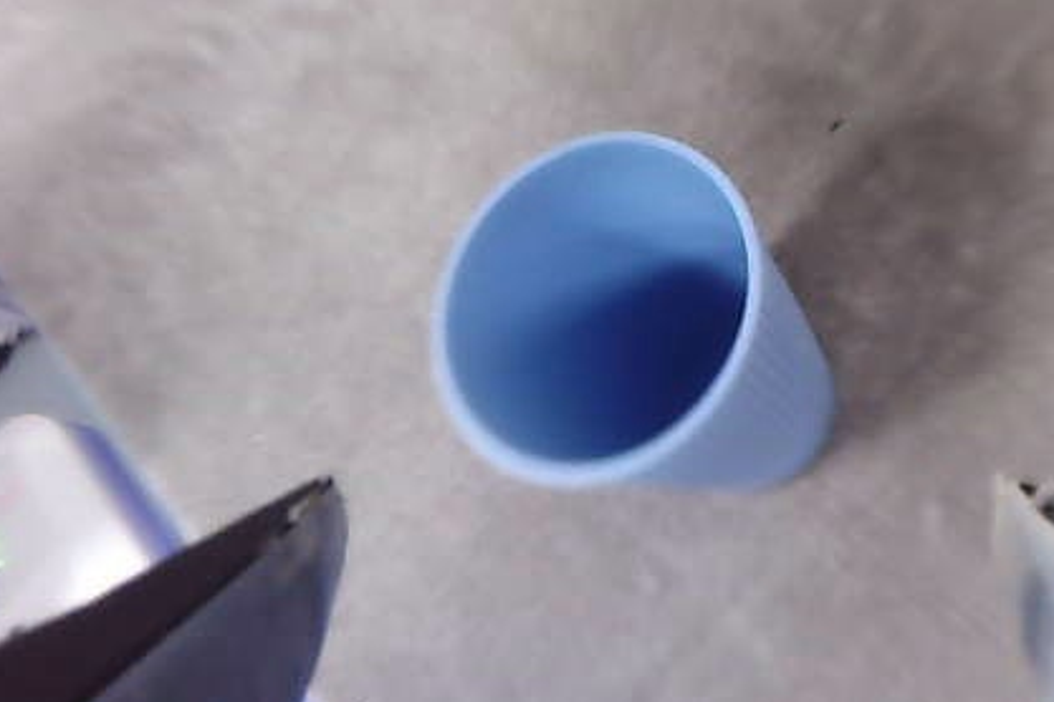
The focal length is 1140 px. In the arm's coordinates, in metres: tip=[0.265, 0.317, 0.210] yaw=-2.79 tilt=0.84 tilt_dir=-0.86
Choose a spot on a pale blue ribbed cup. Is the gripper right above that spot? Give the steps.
Pale blue ribbed cup: at (617, 329)
Where the gripper would land: (951, 659)
Offset right in the image ~ -0.084 m
Offset up in the image ~ 0.091 m
Image right, in the arm's axes = (cos(yaw), sin(yaw)) = (cos(-2.79), sin(-2.79)) = (-0.939, -0.344)
Image up, in the arm's axes = (-sin(yaw), cos(yaw)) = (0.344, -0.939)
Move = offset right * image right + offset up * image up = -0.084 * (-0.939, -0.344) + 0.091 * (0.344, -0.939) = (0.110, -0.057) m
New position = tip + move = (0.265, 0.317) + (0.110, -0.057) = (0.375, 0.260) m
Distance to move = sqrt(0.110**2 + (-0.057)**2) = 0.124 m
Lined up (within 0.02 m)? 0.124 >= 0.02, so no
